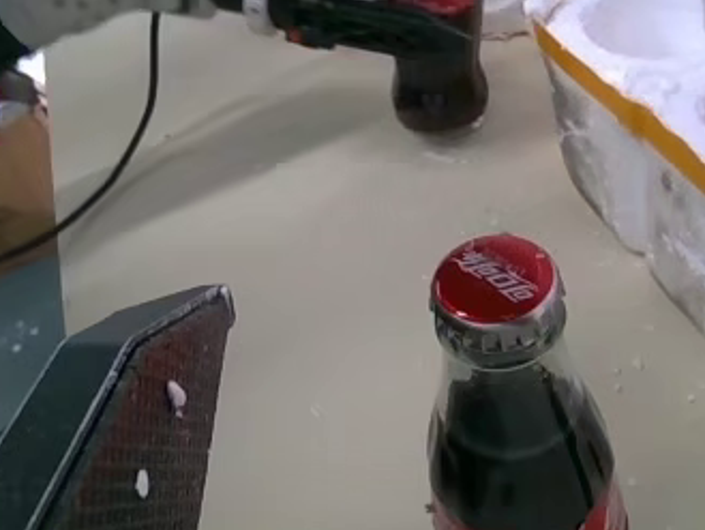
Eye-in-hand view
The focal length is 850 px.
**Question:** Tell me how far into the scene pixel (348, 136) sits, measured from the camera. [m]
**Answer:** 0.52 metres or so.

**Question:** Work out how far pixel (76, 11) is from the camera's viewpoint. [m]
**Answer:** Its depth is about 0.44 metres.

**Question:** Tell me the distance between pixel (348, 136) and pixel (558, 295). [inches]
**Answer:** 14 inches

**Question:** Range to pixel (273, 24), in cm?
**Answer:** I'd estimate 45 centimetres.

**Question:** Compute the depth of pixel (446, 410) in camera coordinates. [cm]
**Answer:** I'd estimate 21 centimetres.

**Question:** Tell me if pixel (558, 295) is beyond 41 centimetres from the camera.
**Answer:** no

